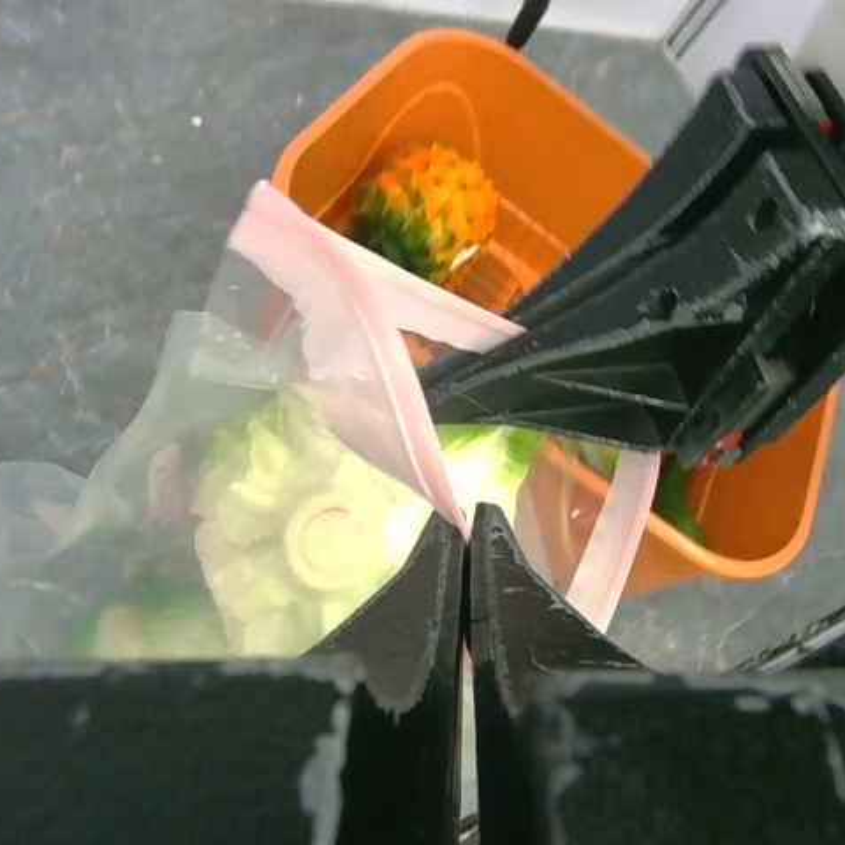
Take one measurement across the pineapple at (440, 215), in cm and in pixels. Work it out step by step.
True size ≈ 9.0 cm
Endpoints: (372, 178), (487, 241)
Size in pixels = √((487 - 372)² + (241 - 178)²) = 131 px
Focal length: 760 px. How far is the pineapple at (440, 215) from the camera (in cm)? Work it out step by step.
Depth = focal length · true size / size in pixels = 760 · 9.0 / 131 = 52.2 cm
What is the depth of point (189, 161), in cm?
58.1
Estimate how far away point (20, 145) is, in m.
0.524
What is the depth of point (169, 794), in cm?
3.0
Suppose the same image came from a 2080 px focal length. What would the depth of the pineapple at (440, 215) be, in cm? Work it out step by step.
Depth = focal length · true size / size in pixels = 2080 · 9.0 / 131 = 142.9 cm
